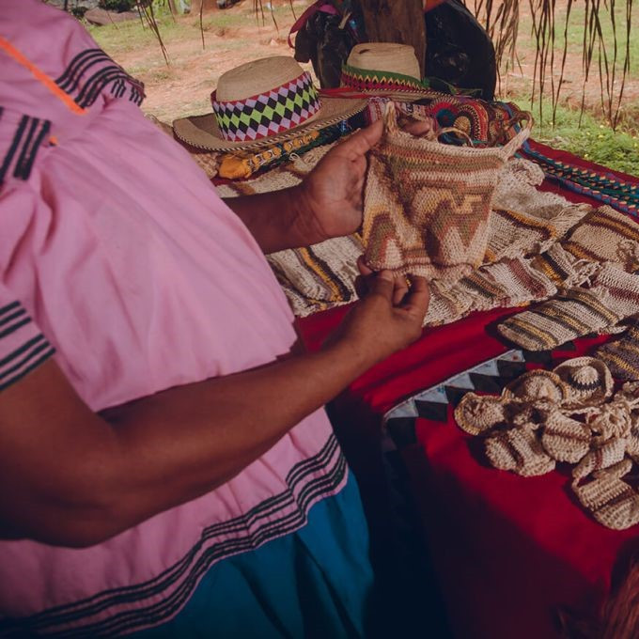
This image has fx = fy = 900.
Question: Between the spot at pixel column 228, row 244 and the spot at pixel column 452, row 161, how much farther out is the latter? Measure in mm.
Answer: 189

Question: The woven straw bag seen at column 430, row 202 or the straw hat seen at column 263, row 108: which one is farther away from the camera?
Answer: straw hat

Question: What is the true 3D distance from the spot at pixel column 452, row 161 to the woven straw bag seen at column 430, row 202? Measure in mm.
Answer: 53

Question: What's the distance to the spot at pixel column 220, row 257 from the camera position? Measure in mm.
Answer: 820

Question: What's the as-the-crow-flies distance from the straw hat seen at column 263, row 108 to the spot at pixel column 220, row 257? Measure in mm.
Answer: 888

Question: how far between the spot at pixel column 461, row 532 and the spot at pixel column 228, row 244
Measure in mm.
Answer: 398

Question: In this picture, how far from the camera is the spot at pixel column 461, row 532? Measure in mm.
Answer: 957

